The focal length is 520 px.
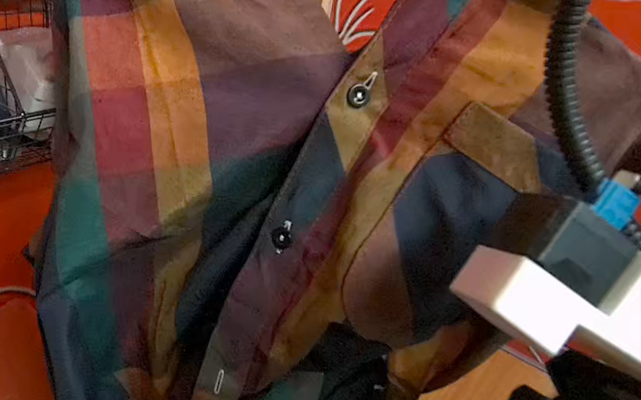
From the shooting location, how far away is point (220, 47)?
31.3 centimetres

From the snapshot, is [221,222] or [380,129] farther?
[221,222]

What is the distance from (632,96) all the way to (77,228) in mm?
288

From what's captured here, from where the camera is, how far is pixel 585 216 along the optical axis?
0.690 ft

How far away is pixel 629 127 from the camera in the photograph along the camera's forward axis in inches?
11.39

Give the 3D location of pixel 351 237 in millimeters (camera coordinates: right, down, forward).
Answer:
(13, 18, 301)

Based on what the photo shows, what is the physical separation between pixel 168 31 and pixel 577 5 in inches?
8.15

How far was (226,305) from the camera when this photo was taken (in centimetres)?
33.0

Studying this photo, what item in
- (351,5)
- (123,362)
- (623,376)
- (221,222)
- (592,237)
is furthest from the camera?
(351,5)

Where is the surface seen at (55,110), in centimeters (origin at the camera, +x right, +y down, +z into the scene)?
(-17.9, -5.8, 32.6)

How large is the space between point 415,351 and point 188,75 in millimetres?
214

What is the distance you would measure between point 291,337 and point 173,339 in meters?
0.108

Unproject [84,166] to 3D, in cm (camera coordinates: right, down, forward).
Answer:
(-14.3, -2.0, 29.7)

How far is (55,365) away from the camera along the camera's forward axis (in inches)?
12.29

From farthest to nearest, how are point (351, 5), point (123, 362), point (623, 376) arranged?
point (351, 5)
point (123, 362)
point (623, 376)

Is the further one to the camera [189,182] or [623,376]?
[189,182]

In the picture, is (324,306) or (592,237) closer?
(592,237)

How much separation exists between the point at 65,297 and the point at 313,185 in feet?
0.560

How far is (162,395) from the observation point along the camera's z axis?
1.327ft

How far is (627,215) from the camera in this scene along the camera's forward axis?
22.4cm

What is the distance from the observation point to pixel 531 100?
0.298 m

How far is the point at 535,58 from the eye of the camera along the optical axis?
0.978 ft

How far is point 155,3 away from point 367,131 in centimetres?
14.6
